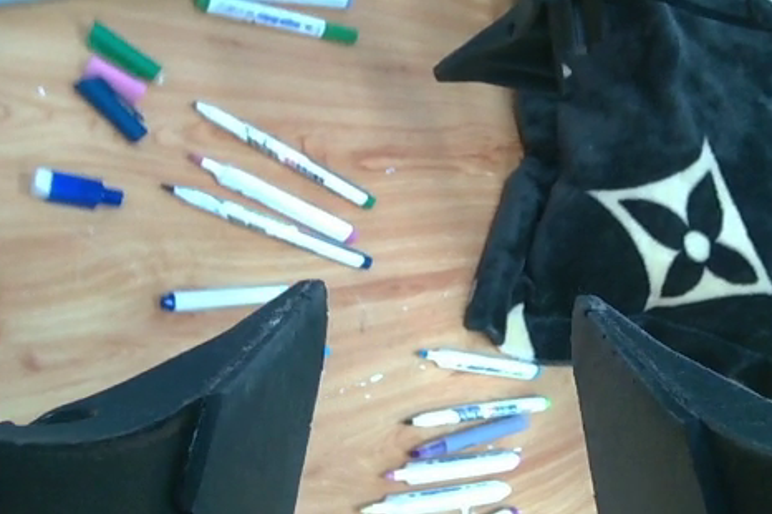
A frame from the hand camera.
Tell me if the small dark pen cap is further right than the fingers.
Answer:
no
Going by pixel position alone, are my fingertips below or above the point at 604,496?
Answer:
above
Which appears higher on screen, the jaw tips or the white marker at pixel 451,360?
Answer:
the jaw tips
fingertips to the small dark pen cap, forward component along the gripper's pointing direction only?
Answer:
18.4 centimetres
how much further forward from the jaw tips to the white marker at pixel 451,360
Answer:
12.7 centimetres
